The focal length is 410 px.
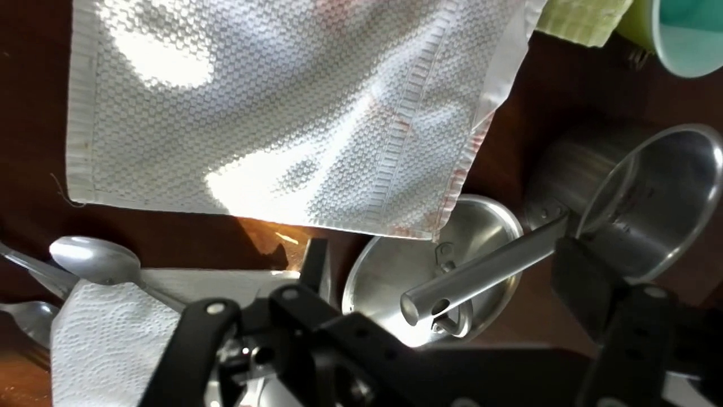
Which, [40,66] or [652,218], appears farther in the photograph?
[652,218]

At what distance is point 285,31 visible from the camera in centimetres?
25.5

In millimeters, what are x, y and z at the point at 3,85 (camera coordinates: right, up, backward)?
(-193, 64, -222)

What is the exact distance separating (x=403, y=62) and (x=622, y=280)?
20.3 cm

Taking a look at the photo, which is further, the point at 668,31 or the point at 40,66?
the point at 668,31

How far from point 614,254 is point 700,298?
0.348 m

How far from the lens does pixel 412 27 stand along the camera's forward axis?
10.76 inches

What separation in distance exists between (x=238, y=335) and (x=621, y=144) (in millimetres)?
312

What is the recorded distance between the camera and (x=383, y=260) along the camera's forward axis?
1.183ft

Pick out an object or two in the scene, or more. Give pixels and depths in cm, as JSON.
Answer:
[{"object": "steel pot", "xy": [649, 204], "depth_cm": 39.1}, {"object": "pot lid", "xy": [389, 271], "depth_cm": 36.9}, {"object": "paper towel", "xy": [107, 345], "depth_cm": 30.2}]

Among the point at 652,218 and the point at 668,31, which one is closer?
the point at 668,31

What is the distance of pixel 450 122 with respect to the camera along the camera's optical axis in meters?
0.313

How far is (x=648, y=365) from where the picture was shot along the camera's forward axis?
0.081m

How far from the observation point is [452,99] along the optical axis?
0.305m

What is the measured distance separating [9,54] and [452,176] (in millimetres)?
287

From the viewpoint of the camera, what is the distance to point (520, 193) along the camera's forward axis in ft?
1.270

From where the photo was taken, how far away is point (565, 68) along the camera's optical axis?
1.120 feet

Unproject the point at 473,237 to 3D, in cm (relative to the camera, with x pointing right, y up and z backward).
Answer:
(10.1, -2.9, -38.4)
